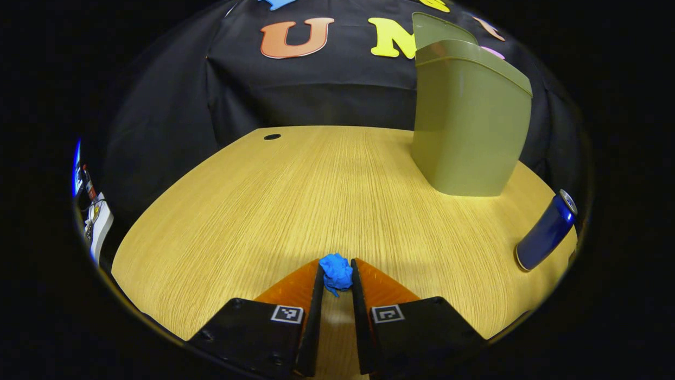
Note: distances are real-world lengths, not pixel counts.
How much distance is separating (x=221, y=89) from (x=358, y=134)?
2.050 feet

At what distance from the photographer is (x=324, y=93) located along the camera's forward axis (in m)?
0.532

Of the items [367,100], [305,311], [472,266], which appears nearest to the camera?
[305,311]

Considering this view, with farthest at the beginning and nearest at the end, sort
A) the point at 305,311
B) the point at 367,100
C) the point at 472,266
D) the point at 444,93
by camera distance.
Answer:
the point at 367,100 > the point at 444,93 > the point at 472,266 > the point at 305,311

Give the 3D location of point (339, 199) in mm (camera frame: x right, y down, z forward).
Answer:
(2, 14, 222)

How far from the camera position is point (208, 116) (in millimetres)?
518

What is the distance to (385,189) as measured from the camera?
240 millimetres

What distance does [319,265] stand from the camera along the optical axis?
131 mm

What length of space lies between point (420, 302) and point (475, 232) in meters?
0.163

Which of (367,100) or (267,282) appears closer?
(267,282)

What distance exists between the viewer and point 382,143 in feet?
1.325

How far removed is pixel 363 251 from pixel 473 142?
8.04 inches

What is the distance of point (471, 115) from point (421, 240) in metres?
0.182

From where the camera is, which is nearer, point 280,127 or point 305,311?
point 305,311

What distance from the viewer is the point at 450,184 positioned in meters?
0.214

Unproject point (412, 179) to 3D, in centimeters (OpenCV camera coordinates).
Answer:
(12.0, -1.9, 26.2)

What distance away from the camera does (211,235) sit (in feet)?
0.531

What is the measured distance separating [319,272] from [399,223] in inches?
4.31

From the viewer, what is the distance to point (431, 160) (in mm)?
235

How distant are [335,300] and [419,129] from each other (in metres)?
0.316

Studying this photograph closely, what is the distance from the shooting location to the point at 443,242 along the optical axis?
0.510 feet

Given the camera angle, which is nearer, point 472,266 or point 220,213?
point 472,266

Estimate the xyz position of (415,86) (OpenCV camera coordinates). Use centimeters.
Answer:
(27.8, -42.6, 47.5)
